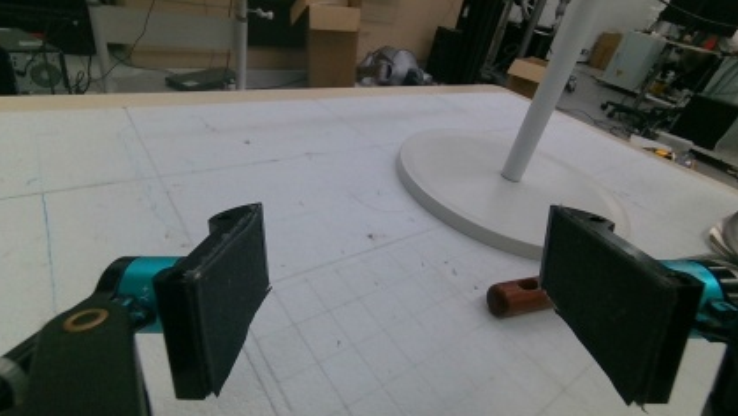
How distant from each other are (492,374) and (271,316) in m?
0.113

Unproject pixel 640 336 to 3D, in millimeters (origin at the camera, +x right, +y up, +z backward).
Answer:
(48, -23, -67)

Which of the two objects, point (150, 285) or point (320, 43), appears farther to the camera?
point (320, 43)

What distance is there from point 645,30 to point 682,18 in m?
0.420

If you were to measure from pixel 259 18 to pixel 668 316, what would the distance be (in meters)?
2.711

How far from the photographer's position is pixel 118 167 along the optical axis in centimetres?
27.3

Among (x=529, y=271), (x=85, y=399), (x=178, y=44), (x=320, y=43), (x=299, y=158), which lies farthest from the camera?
(x=320, y=43)

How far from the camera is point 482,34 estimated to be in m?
1.397

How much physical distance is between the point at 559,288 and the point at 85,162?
0.311 metres

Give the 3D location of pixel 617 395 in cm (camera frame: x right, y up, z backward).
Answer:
(12.5, -9.5, -19.1)

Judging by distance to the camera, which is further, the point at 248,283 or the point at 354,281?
the point at 354,281

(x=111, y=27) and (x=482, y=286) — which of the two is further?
(x=111, y=27)

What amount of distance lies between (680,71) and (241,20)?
402.5 centimetres

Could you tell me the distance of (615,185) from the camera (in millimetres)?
422

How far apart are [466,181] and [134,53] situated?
2.525 meters

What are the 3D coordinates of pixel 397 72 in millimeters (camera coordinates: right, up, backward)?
(195, 911, -2568)

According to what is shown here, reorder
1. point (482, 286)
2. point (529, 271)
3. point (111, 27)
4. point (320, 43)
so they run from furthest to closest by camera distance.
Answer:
point (320, 43) → point (111, 27) → point (529, 271) → point (482, 286)

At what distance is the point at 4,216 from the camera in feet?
0.699

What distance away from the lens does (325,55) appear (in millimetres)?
2243

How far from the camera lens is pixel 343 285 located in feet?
0.713

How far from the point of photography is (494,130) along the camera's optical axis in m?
0.498

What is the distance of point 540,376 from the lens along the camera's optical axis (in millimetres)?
191

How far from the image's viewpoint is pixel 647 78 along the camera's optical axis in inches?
148.06
